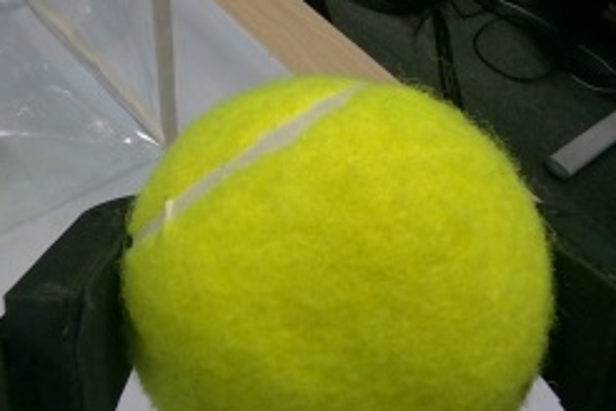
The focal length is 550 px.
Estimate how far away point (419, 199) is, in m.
0.068
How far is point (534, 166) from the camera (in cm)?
133.5
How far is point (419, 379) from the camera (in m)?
0.066
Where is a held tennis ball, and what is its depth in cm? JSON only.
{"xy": [336, 289], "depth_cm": 6.7}
